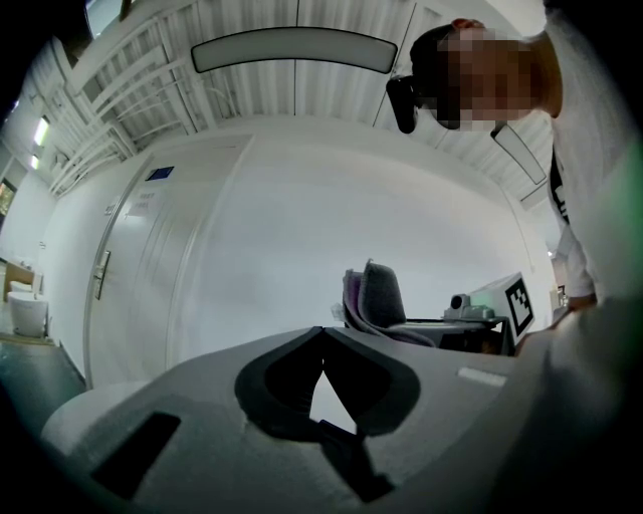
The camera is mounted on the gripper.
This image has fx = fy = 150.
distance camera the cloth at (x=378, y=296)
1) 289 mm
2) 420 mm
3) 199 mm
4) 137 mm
4) 137 mm
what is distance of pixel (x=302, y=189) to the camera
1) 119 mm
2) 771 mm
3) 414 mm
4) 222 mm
2) 771 mm
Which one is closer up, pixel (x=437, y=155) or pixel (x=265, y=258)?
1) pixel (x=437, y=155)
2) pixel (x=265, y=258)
2) pixel (x=265, y=258)
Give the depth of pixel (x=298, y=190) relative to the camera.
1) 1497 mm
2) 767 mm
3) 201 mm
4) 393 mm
2) 767 mm
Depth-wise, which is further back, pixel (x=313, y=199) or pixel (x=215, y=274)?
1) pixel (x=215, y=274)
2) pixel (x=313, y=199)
2) pixel (x=313, y=199)
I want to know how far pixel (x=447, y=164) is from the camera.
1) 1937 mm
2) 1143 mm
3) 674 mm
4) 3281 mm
2) 1143 mm
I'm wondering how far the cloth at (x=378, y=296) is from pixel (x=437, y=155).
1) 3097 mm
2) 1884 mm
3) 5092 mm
2) 1884 mm
